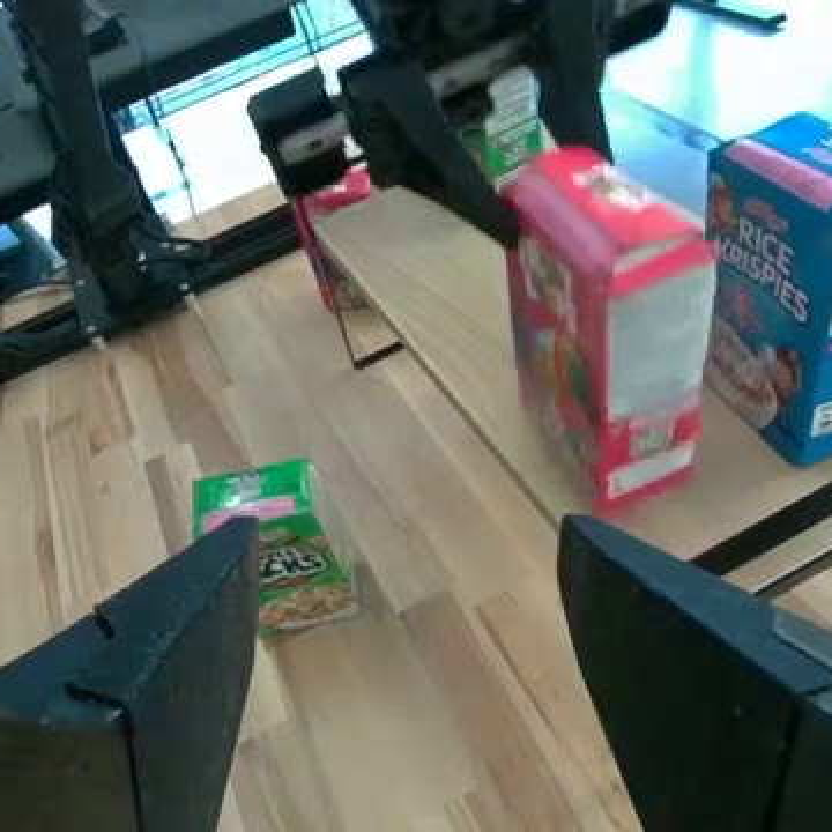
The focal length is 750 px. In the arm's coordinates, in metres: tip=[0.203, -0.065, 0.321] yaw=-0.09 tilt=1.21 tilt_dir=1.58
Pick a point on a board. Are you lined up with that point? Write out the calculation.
Board: at (449, 301)
Going straight down, the gripper lands: below the image
Offset right in the image ≈ 0.009 m
Offset up in the image ≈ 0.321 m
Image right, in the arm's axes = (cos(yaw), sin(yaw)) = (cos(-0.09), sin(-0.09)) = (0.996, -0.090)
Image up, in the arm's axes = (-sin(yaw), cos(yaw)) = (0.090, 0.996)
Move = offset right × image right + offset up × image up = 0.009 × (0.996, -0.090) + 0.321 × (0.090, 0.996) = (0.038, 0.319) m
Target = tip + move = (0.203, -0.065) + (0.038, 0.319) = (0.241, 0.254) m
Length of the move = √(0.038² + 0.319²) = 0.321 m
Lined up (within 0.02 m)? 0.321 ≥ 0.02, so no
